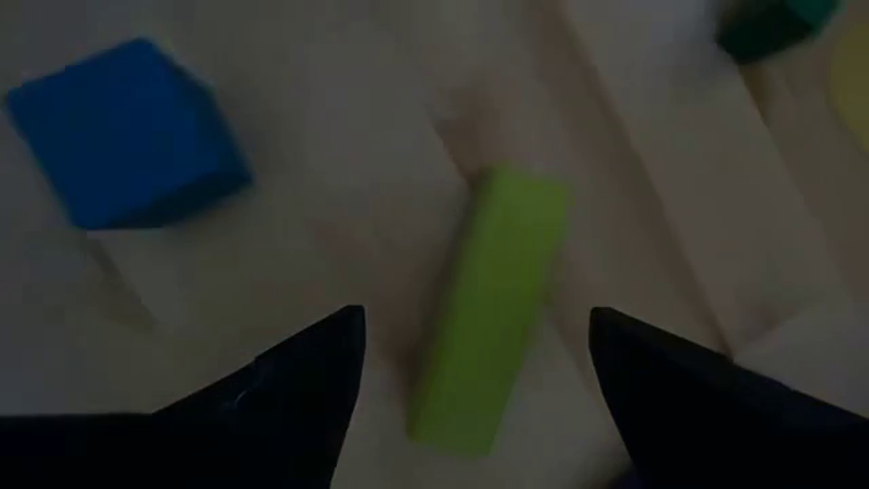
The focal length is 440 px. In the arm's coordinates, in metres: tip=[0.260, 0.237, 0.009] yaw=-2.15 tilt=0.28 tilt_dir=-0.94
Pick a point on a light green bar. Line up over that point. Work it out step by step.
Light green bar: pixel (490, 306)
Where the gripper would land: (474, 313)
Error right in the picture ≈ 0.005 m
Error up in the picture ≈ 0.002 m
Picture right, in the arm's axes = (cos(yaw), sin(yaw)) = (cos(-2.15), sin(-2.15)) = (-0.547, -0.837)
Picture up, in the arm's axes = (-sin(yaw), cos(yaw)) = (0.837, -0.547)
Move = error right · picture right + error up · picture up = 0.005 · (-0.547, -0.837) + 0.002 · (0.837, -0.547) = (-0.001, -0.005) m
New position = tip + move = (0.260, 0.237) + (-0.001, -0.005) = (0.259, 0.232) m
Length of the move = √((-0.001)² + (-0.005)²) = 0.005 m
Lined up already (within 0.02 m)? 0.005 < 0.02, so yes
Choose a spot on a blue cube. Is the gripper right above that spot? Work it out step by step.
Blue cube: pixel (129, 129)
Where the gripper would land: (474, 313)
Error right in the picture ≈ -0.072 m
Error up in the picture ≈ 0.044 m
Picture right, in the arm's axes = (cos(yaw), sin(yaw)) = (cos(-2.15), sin(-2.15)) = (-0.547, -0.837)
Picture up, in the arm's axes = (-sin(yaw), cos(yaw)) = (0.837, -0.547)
Move = error right · picture right + error up · picture up = -0.072 · (-0.547, -0.837) + 0.044 · (0.837, -0.547) = (0.076, 0.036) m
New position = tip + move = (0.260, 0.237) + (0.076, 0.036) = (0.336, 0.273) m
Length of the move = √(0.076² + 0.036²) = 0.084 m
Lined up (within 0.02 m)? 0.084 ≥ 0.02, so no
